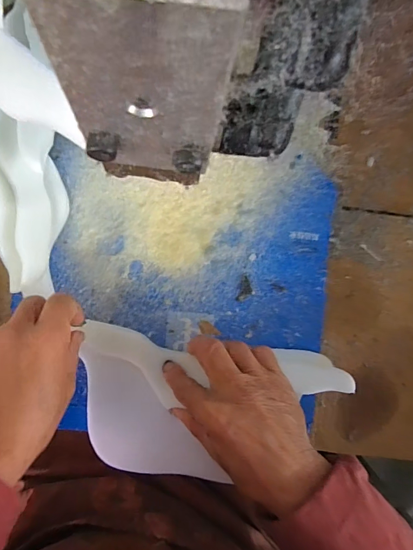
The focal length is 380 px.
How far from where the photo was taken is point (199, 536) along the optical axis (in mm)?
373

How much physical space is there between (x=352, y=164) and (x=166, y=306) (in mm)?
226

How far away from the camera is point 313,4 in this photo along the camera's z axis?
93mm

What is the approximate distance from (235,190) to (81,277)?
169 millimetres

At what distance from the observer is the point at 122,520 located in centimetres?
36.3

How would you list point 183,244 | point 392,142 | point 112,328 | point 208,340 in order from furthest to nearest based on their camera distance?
point 392,142 → point 183,244 → point 112,328 → point 208,340

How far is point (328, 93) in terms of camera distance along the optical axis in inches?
16.43

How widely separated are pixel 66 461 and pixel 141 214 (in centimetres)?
30.8

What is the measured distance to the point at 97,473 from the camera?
0.422 metres

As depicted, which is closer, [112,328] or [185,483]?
[112,328]

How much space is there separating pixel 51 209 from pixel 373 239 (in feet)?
1.005

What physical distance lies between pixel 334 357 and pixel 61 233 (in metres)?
0.295

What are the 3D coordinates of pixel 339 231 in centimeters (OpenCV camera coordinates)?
(12.6, -3.7, 39.7)

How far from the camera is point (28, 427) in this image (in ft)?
0.737

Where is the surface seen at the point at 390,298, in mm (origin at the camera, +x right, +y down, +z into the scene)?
(178, 28, 397)

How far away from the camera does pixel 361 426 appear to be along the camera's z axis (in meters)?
0.382

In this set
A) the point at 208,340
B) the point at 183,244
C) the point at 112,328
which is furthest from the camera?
the point at 183,244

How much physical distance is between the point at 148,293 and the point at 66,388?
0.137 meters

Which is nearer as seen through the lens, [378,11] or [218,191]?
[218,191]

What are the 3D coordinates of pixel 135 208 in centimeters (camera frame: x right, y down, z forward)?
(-6.9, -6.0, 37.3)

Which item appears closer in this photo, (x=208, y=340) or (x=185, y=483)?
(x=208, y=340)

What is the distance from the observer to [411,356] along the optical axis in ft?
1.285

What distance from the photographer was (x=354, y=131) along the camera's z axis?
41.9cm
